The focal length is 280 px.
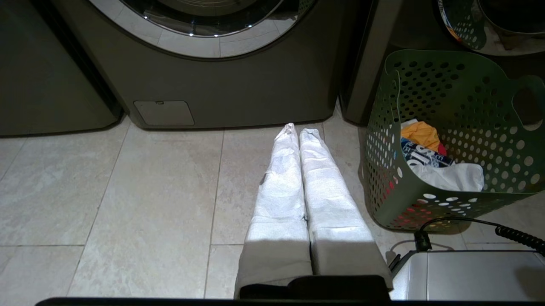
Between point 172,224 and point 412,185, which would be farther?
point 172,224

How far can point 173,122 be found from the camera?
0.906 m

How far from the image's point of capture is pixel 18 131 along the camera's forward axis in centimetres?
90.9

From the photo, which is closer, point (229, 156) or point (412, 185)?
point (412, 185)

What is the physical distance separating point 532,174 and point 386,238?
1.129 feet

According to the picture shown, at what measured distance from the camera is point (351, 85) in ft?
2.782

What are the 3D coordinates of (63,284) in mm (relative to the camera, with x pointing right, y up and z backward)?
(-522, -328, -685)

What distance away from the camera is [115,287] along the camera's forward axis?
0.680 meters

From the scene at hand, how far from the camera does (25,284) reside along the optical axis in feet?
2.256

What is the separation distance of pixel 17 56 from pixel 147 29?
36.8cm

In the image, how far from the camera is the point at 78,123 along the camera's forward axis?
90.5cm

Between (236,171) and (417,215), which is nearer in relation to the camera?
(417,215)

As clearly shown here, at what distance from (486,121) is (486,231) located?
1.019 feet

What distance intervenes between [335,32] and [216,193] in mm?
544

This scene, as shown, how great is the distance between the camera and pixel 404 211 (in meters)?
0.611

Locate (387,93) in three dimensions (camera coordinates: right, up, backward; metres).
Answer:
(0.261, 0.140, -0.628)

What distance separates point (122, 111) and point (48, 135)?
254mm

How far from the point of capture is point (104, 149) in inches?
36.06

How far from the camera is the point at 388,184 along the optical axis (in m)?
0.610

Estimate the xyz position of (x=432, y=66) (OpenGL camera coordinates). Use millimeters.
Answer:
(417, 231, -717)

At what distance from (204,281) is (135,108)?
55.0 centimetres
